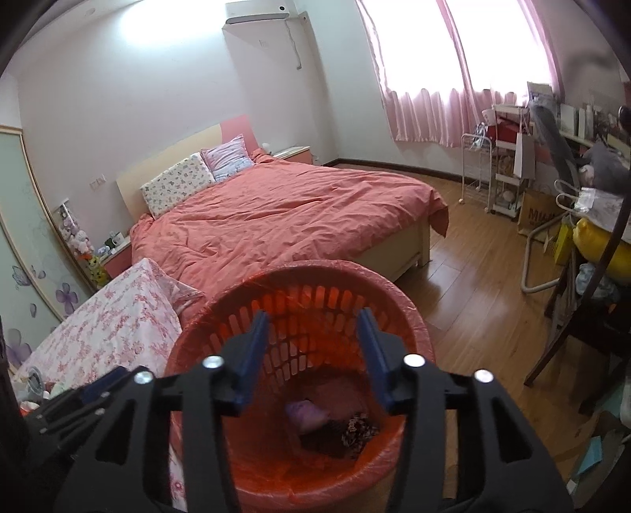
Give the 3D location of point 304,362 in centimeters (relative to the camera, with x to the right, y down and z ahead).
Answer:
(-1.8, 18.5, 40.3)

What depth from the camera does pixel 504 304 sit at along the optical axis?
880mm

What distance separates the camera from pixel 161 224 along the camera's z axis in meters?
1.616

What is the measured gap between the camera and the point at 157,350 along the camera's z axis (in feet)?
0.847

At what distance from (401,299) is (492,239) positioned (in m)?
1.469

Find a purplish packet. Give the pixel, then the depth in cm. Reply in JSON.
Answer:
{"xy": [308, 412], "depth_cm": 32.7}

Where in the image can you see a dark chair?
(583, 315)

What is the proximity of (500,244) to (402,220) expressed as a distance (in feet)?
2.837

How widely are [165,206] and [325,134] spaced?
217.8 centimetres

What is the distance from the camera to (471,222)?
1.429m

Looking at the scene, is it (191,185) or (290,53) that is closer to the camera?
(191,185)

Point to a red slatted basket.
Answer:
(245,469)

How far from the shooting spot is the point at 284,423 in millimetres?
337

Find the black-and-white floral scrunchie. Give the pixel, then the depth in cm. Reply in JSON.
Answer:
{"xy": [357, 427], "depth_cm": 30.9}

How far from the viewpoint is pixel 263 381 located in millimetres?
361

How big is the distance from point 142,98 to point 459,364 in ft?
10.161

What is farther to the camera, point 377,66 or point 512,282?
point 377,66

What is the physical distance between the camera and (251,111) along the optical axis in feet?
7.464

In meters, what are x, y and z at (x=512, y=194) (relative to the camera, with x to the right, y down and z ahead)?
(1.461, -0.469, 1.303)

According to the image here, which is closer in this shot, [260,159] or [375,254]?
[375,254]

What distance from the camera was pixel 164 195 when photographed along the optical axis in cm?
182.0

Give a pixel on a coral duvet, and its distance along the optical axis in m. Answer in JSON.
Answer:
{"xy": [284, 213], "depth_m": 1.092}
